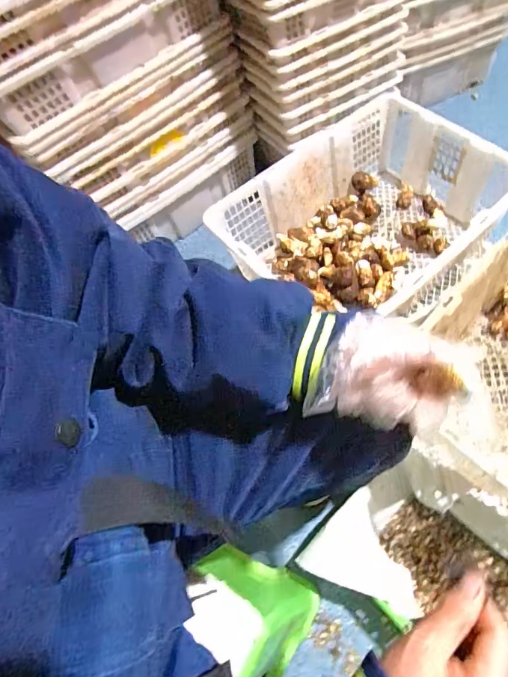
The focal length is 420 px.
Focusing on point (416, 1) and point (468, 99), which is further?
point (468, 99)

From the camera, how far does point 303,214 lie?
0.837 meters

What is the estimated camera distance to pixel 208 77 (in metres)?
0.906

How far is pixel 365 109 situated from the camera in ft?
2.562

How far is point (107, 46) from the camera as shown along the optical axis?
0.768 metres

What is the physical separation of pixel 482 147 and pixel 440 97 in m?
0.681

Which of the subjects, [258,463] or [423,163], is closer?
[258,463]

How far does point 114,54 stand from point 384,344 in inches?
30.28

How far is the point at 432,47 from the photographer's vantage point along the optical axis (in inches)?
40.29

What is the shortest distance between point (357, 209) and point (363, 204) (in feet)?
0.057

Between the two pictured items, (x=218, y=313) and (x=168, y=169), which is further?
(x=168, y=169)

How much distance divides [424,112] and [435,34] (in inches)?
18.66

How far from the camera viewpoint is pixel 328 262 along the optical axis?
769mm

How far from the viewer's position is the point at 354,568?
0.677 meters

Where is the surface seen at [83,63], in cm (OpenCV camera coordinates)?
(-28.1, -48.3, 77.8)

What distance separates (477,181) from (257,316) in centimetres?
66.4

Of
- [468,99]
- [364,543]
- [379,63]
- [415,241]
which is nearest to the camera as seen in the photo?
[364,543]

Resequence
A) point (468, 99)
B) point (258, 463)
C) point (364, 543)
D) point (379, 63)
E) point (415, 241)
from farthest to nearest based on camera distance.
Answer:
point (468, 99)
point (379, 63)
point (415, 241)
point (364, 543)
point (258, 463)

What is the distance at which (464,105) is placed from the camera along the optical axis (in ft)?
3.866

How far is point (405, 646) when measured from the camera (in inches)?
10.03

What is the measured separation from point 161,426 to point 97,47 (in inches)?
28.06

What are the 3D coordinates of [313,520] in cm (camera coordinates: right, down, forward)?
(11.9, 32.2, 74.7)

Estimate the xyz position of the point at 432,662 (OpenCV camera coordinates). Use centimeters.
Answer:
(11.1, 19.5, 24.4)
